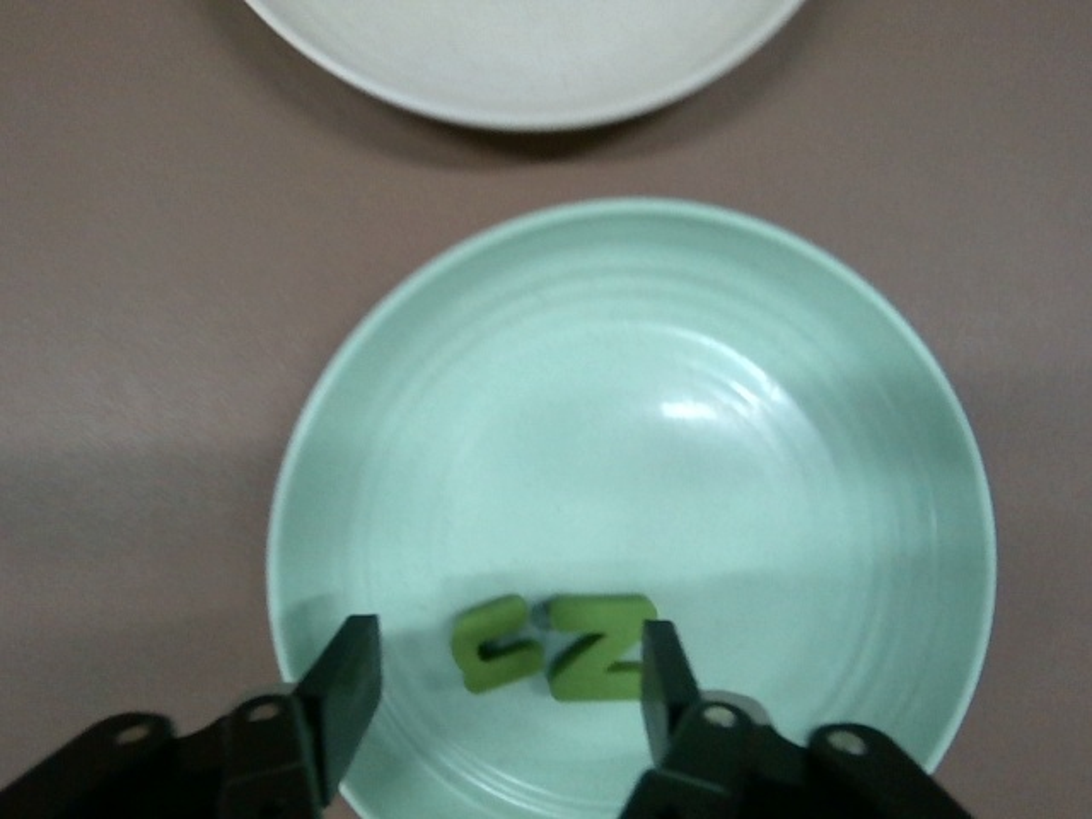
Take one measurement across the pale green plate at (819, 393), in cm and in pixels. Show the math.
True size ≈ 19.4 cm
Opposite edges: (268, 560), (980, 454)
Size in pixels = √((980 − 268)² + (560 − 454)²) = 720 px
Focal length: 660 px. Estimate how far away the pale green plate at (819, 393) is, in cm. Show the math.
Depth = focal length × true size / size in pixels = 660 × 19.4 / 720 = 17.8 cm
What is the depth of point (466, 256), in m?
0.17
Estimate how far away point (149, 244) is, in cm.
19.6
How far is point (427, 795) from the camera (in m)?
0.18
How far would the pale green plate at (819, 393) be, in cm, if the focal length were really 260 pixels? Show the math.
Depth = focal length × true size / size in pixels = 260 × 19.4 / 720 = 7.0 cm
